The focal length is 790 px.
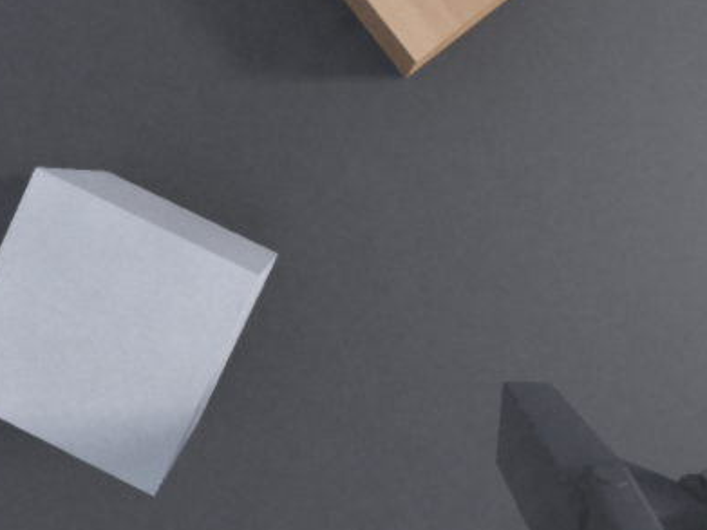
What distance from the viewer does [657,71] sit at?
0.708ft

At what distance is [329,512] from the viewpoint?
0.23 m

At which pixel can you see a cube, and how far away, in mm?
(107, 321), 166 mm

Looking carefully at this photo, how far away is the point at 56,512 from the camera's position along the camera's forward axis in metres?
0.22

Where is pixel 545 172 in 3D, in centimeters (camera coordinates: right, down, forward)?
(5.1, -2.5, 21.8)

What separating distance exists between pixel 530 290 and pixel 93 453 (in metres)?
0.12

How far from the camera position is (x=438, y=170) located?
217 millimetres

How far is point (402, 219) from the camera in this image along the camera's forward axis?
218 mm

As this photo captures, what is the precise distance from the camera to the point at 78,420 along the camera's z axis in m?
0.17

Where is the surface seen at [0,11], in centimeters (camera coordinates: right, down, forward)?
(-9.8, -7.1, 21.0)

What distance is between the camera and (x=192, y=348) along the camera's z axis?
16.7 centimetres

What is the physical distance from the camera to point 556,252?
220 mm
